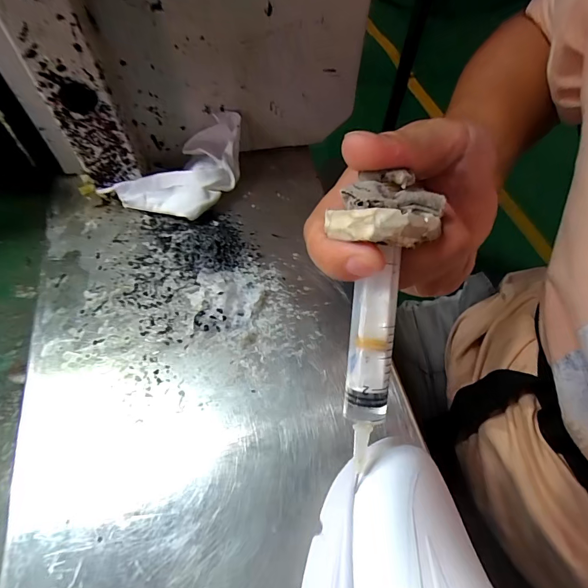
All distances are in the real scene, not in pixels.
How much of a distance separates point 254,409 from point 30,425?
0.447ft

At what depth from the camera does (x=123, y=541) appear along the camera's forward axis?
0.697ft

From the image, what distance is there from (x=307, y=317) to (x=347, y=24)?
0.759ft

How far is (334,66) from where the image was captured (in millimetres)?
307

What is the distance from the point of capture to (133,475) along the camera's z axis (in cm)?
22.8

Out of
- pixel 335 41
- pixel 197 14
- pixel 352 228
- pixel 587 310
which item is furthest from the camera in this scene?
pixel 335 41

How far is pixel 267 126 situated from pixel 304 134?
39 millimetres

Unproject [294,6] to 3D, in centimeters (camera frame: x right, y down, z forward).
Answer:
(0.1, -21.0, 26.0)

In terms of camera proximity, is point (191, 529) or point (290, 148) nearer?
point (191, 529)

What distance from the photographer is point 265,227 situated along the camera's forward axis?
31.9cm

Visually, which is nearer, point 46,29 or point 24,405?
point 46,29

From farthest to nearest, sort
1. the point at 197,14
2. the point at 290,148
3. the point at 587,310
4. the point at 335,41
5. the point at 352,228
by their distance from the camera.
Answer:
the point at 290,148, the point at 335,41, the point at 197,14, the point at 587,310, the point at 352,228

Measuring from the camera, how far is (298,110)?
0.338 meters

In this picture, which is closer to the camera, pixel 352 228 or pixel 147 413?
pixel 352 228

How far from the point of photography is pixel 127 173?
308 millimetres

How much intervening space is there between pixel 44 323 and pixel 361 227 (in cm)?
25.3

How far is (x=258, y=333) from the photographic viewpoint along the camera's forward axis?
0.882ft

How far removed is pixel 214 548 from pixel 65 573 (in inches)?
2.91

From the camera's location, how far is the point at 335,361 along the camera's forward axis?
25.8 cm

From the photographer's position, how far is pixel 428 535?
13.4cm

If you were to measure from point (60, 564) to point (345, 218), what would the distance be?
228 mm

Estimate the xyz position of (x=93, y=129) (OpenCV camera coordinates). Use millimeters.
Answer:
(-142, -118, 269)

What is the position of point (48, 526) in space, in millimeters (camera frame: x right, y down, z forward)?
(-130, 122, 216)
